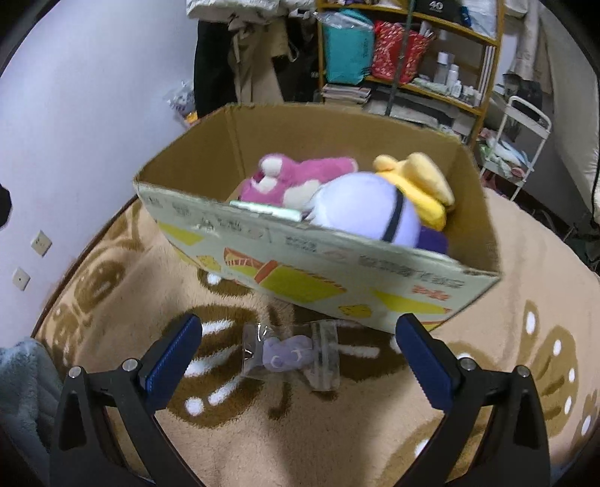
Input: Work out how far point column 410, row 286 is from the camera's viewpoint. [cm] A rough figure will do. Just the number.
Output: 11
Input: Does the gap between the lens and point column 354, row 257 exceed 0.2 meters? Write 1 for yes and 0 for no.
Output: 0
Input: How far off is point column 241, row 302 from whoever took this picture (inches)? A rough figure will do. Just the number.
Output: 8
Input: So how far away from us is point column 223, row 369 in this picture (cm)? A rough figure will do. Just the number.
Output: 17
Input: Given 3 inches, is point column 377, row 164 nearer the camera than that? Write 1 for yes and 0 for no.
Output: 0
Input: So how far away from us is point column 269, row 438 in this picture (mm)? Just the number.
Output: 134
